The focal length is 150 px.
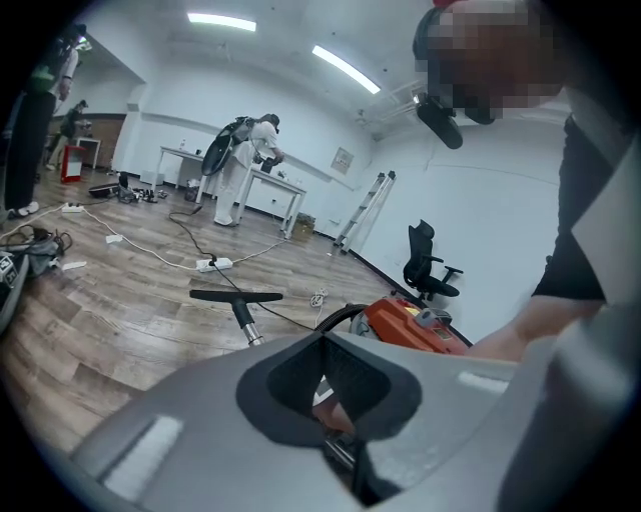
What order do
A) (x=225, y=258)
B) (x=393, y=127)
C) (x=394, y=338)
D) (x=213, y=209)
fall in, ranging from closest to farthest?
(x=394, y=338)
(x=225, y=258)
(x=213, y=209)
(x=393, y=127)

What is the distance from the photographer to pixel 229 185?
1437 millimetres

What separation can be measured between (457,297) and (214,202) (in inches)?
166.47

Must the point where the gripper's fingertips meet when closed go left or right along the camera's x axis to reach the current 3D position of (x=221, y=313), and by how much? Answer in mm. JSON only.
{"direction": "left", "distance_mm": 455}

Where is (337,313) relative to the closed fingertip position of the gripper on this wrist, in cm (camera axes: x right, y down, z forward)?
(4.2, 12.9, 36.4)

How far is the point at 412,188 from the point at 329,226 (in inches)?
88.36

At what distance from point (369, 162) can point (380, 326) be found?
14.234ft

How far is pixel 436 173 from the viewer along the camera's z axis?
1.924m

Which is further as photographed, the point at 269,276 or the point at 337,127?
the point at 337,127

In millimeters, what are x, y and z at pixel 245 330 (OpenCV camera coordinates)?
(-139, 134, 245)

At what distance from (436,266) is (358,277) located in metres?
1.068

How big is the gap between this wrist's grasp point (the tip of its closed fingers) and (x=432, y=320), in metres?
0.284

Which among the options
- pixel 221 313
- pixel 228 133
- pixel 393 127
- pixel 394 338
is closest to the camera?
pixel 394 338

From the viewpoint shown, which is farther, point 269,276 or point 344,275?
point 344,275

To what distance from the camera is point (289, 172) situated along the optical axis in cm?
311.4

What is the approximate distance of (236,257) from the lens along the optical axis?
1.080 meters

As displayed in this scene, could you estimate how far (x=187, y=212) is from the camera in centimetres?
147.2

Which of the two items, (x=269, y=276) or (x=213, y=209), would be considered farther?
(x=213, y=209)

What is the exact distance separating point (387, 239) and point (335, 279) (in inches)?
62.38

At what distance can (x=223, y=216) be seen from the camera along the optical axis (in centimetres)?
154.8

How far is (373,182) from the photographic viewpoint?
10.571ft

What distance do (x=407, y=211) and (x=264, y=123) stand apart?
243.7 centimetres

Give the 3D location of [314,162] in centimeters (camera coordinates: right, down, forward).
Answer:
(-15.5, -219.8, 315.4)

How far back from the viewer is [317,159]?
3.143 meters

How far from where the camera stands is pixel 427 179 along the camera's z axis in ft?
6.756

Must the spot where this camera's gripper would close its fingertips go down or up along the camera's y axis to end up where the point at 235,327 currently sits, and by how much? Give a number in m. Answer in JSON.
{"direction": "down", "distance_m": 0.244}

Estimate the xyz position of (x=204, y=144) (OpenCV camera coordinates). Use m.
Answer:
(-2.409, -2.339, 2.214)
